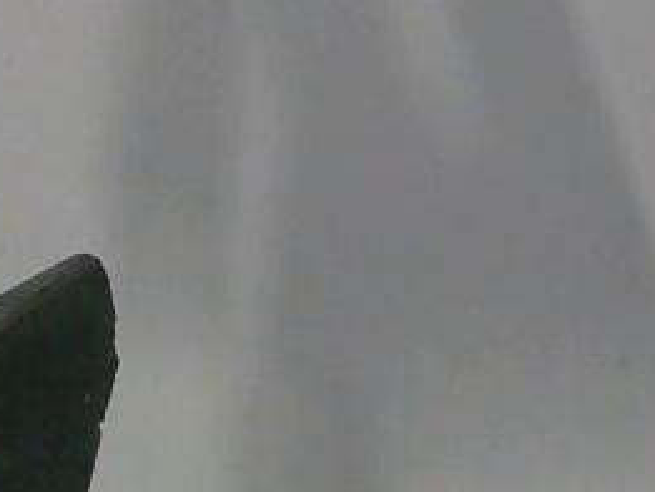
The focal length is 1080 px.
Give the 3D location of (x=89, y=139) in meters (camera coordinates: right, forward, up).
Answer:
(-0.053, 0.249, 0.025)

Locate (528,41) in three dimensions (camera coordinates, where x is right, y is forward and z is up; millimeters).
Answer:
(45, 235, 46)

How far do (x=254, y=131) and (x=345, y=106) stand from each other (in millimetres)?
21

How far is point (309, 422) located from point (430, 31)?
0.298 ft

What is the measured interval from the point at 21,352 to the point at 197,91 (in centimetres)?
13.5

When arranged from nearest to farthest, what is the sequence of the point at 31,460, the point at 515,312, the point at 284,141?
the point at 31,460 → the point at 515,312 → the point at 284,141

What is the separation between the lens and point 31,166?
250 mm

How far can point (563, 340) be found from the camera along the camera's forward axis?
0.210 meters

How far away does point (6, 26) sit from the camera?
0.873 feet

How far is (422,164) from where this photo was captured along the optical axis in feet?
0.754

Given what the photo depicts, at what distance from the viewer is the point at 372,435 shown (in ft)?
0.693

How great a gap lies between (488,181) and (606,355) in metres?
0.044

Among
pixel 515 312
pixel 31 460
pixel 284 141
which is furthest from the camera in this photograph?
pixel 284 141

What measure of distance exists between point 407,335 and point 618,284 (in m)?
0.043

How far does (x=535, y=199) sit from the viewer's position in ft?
0.727

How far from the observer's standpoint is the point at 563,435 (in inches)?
8.01

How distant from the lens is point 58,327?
0.436 ft

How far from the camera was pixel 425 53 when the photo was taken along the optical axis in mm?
239

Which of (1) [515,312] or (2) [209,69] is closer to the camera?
(1) [515,312]

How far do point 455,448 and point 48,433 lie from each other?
0.096 metres

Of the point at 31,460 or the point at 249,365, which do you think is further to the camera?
the point at 249,365

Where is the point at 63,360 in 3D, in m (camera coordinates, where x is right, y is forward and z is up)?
(-0.031, 0.135, -0.013)

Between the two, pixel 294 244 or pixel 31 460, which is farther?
pixel 294 244
